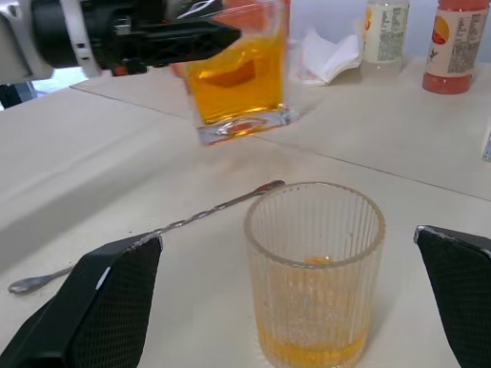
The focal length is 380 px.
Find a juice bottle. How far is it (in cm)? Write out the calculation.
Position in the image: (461, 12)
Endpoints: (431, 34), (478, 43)
Apparent size = √((478 − 431)² + (43 − 34)²) = 48 px
Physical size ≈ 5.9 cm
Distance = focal length × physical size / apparent size = 380 × 5.9 / 48 = 46.7 cm
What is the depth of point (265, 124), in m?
0.379
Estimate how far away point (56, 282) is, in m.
0.287
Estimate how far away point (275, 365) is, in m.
0.217
